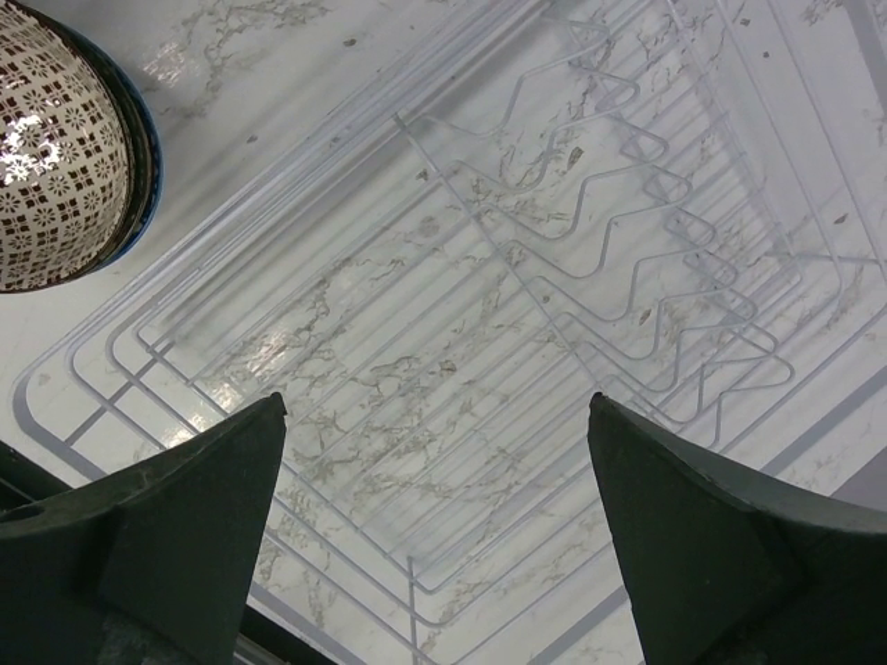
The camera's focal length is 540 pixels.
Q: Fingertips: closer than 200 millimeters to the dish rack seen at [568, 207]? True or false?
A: False
